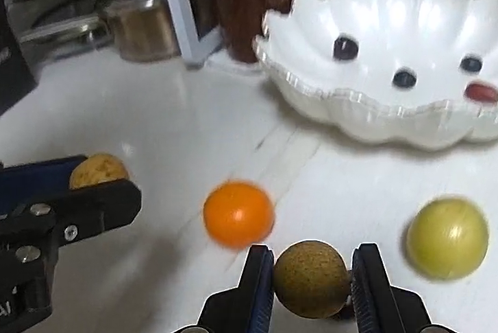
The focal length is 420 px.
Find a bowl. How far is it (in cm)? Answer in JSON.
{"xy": [338, 75], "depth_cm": 41.7}
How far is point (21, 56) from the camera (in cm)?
48.2
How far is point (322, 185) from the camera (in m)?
0.31
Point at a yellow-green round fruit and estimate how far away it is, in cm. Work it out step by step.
Pixel: (312, 282)
Opposite edges: (312, 240), (312, 318)
Size in the image = 318 − 240 = 78 px
True size ≈ 2.2 cm
Distance from the camera = focal length × true size ÷ size in the image = 420 × 2.2 ÷ 78 = 11.8 cm
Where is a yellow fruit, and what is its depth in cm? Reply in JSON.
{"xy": [102, 167], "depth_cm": 15.2}
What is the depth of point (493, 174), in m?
0.30
